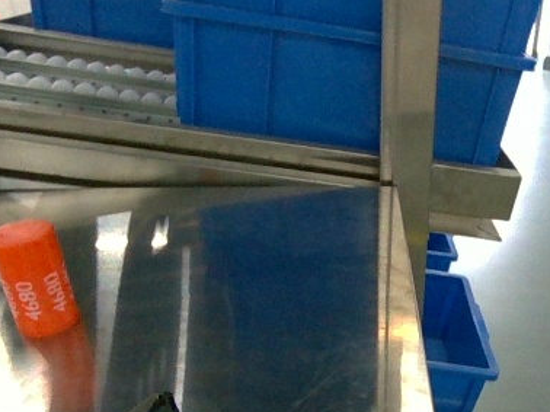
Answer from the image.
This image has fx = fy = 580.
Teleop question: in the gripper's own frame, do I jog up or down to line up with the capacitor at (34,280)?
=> down
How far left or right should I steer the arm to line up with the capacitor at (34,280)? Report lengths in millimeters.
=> 258 mm left
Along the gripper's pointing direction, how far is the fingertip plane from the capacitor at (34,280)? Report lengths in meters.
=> 0.298 m
